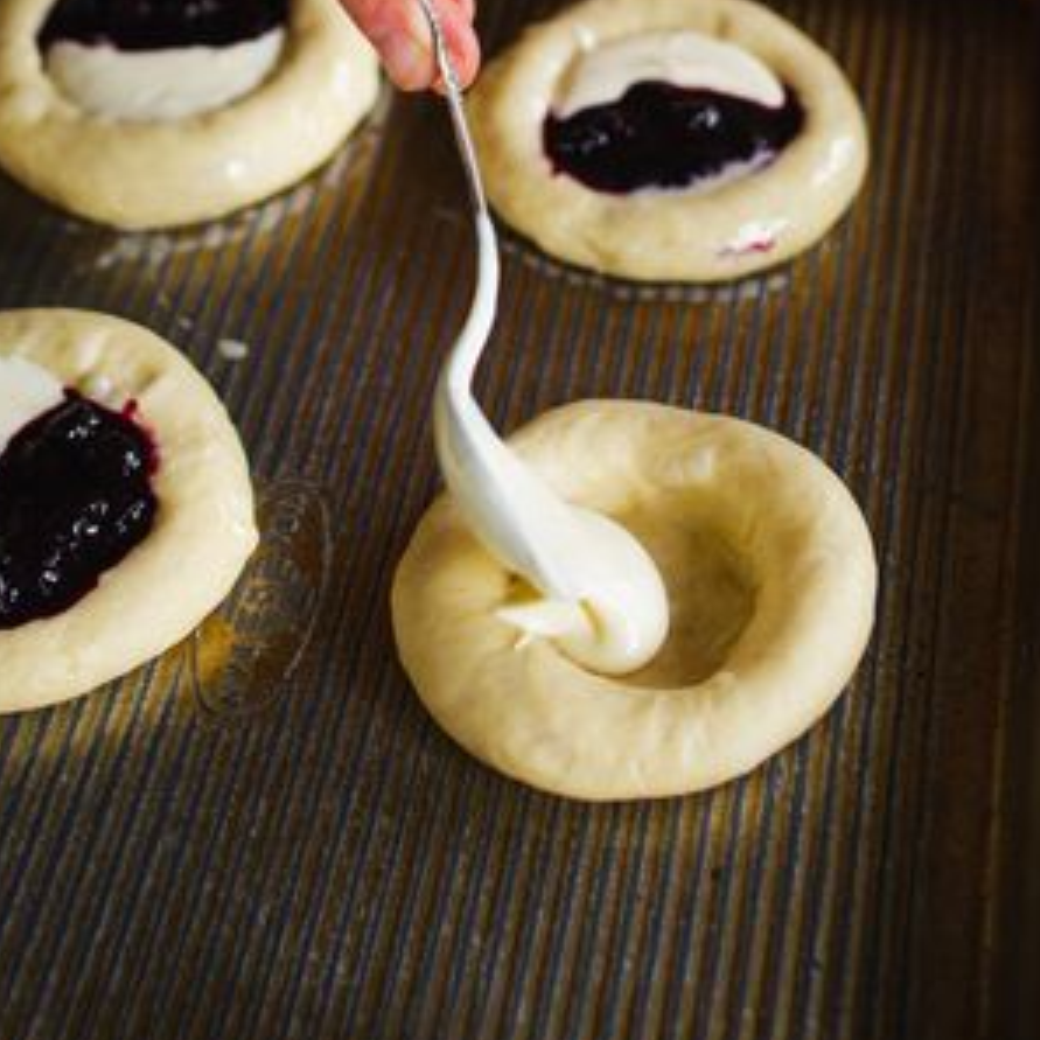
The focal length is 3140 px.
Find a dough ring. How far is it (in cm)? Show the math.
Location: (723, 607)
Edge pixels: (418, 691), (866, 530)
Size in pixels = sqrt((866 - 418)^2 + (691 - 530)^2) = 476 px
True size: about 8.6 cm
Distance = focal length * true size / size in pixels = 3140 * 8.6 / 476 = 56.7 cm
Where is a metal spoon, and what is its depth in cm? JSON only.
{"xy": [512, 491], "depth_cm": 55.8}
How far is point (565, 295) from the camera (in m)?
0.637
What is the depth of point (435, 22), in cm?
58.0
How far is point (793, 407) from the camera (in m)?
0.614
